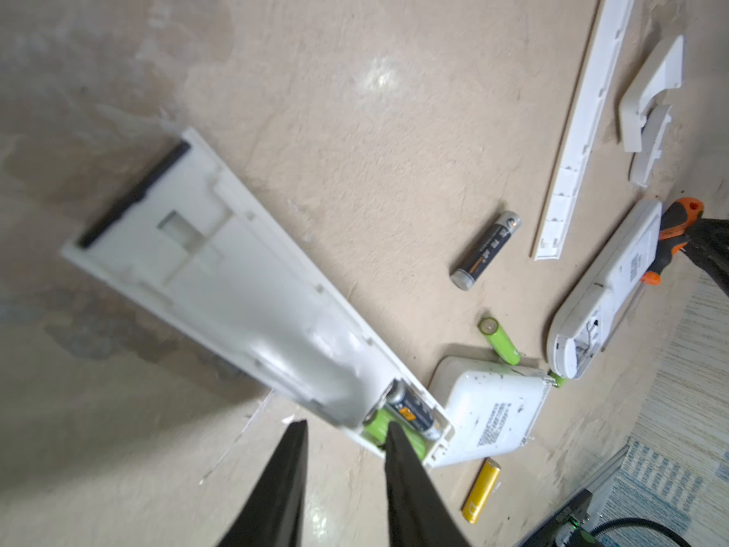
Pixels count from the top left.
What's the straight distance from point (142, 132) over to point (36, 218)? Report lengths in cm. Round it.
3 centimetres
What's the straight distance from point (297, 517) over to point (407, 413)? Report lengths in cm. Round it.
5 centimetres
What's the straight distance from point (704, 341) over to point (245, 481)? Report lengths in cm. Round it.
77 centimetres
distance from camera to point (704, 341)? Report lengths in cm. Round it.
57 centimetres
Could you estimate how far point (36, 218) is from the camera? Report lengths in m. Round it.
0.06 metres
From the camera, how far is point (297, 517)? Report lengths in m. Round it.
0.09 metres
